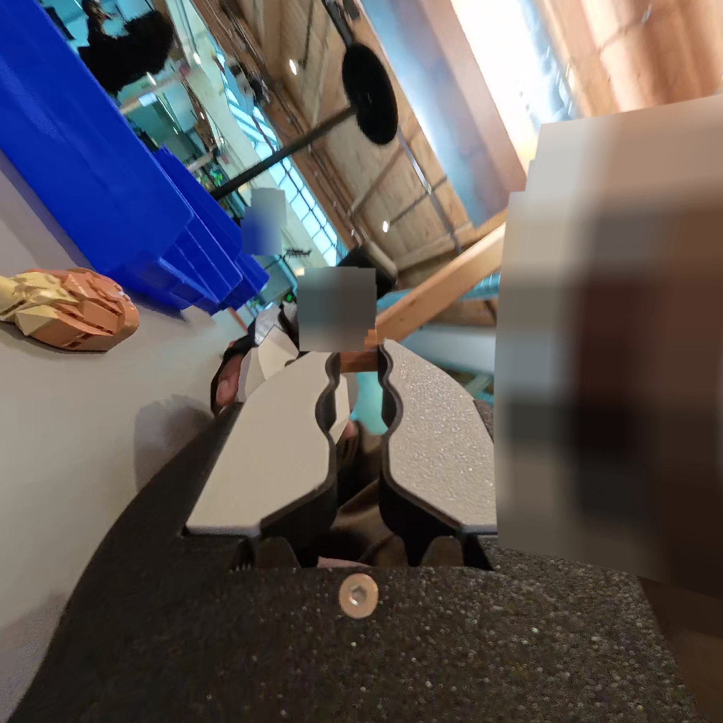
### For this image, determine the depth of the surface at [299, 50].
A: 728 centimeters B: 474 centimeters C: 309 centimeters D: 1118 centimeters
B

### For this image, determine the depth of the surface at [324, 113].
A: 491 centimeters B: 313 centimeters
A

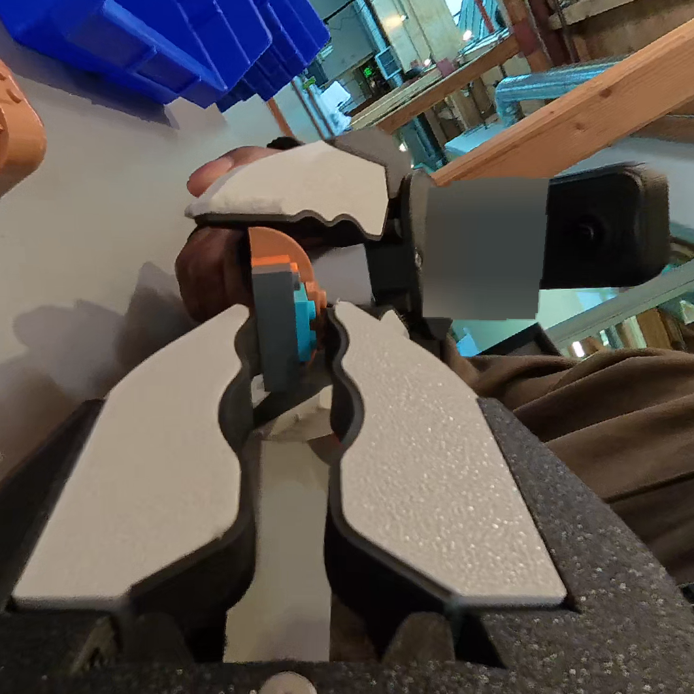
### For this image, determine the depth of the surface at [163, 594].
6 centimeters.

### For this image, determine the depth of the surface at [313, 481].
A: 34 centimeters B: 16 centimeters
A

